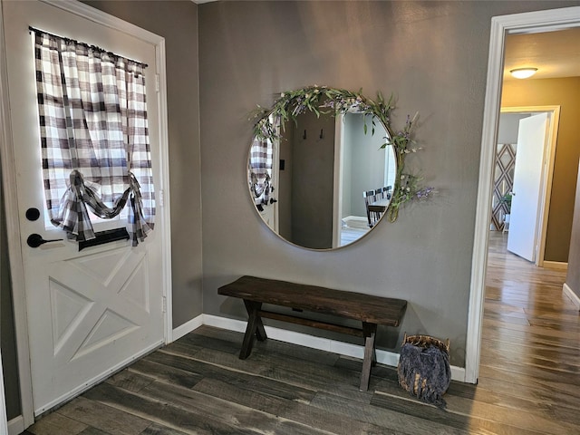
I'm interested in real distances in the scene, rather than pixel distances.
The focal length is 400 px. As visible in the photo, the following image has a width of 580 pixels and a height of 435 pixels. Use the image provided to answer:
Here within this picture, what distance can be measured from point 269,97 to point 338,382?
196 centimetres

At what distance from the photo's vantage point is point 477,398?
232 centimetres

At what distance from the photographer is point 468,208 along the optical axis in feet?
7.79

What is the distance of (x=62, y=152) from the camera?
2.07 m

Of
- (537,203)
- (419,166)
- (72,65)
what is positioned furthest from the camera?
(537,203)

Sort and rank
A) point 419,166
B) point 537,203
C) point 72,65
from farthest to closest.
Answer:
1. point 537,203
2. point 419,166
3. point 72,65

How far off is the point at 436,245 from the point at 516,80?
384 centimetres

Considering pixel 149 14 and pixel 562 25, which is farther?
pixel 149 14

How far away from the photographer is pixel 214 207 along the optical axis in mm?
3139

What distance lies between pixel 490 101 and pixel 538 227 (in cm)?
386

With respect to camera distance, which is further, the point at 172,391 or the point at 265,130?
the point at 265,130

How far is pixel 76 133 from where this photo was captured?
213 cm

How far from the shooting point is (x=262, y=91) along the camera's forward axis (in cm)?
284

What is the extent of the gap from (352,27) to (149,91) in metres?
1.38

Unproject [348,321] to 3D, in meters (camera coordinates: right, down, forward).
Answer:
(0.41, 0.73, 2.80)

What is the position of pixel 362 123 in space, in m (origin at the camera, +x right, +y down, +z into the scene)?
(0.46, -0.60, 2.55)

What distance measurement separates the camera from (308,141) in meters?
2.75

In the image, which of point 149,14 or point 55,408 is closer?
point 55,408

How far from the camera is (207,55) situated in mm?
2986

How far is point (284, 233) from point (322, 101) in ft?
3.13

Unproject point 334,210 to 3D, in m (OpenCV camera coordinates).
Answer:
(0.31, -0.05, 2.74)

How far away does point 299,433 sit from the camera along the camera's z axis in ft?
6.54

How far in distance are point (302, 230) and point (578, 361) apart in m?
2.14
